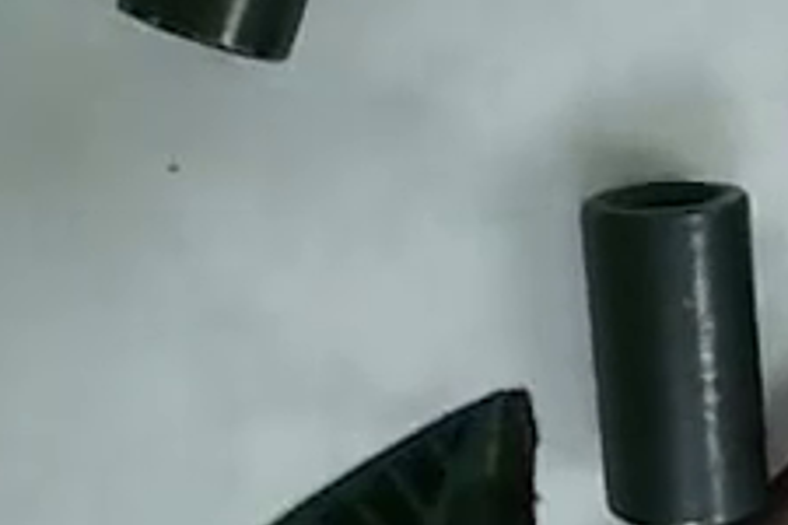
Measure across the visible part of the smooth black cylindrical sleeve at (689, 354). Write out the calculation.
Actual size ≈ 1.7 cm
Edges: (596, 362), (756, 350)
Size in the image = √((756 - 596)² + (362 - 350)²) = 160 px
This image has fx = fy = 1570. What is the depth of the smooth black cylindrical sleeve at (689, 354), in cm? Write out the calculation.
Depth = focal length × actual size / size in the image = 1570 × 1.7 / 160 = 16.7 cm
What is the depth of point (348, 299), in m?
0.17
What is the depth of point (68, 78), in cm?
16.8
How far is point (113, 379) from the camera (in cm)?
17.4
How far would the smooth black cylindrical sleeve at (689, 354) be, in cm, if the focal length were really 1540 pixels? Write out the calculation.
Depth = focal length × actual size / size in the image = 1540 × 1.7 / 160 = 16.4 cm
